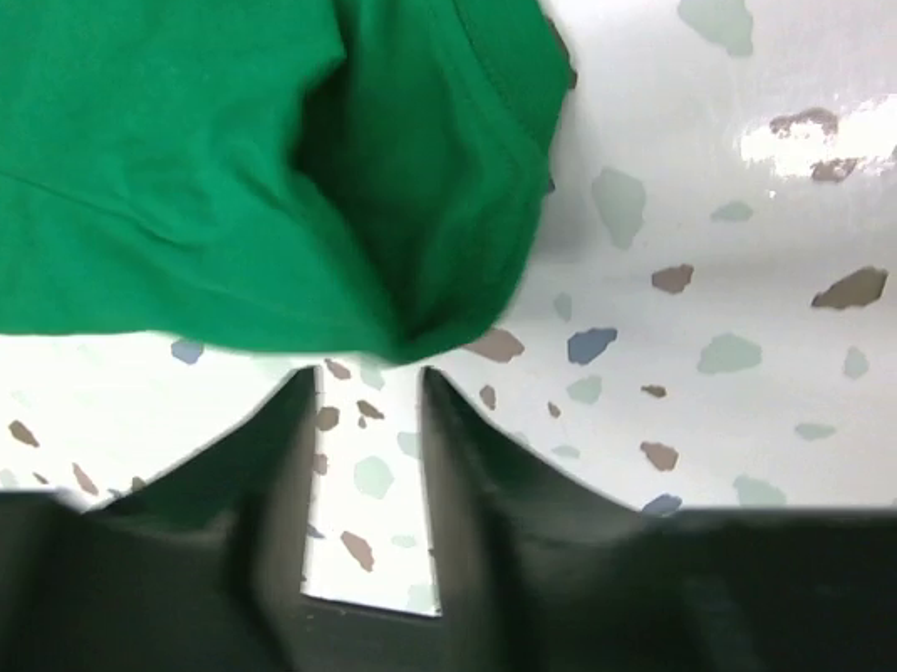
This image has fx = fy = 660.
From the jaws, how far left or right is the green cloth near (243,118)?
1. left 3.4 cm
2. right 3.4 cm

1

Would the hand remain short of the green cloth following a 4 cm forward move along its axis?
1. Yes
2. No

1

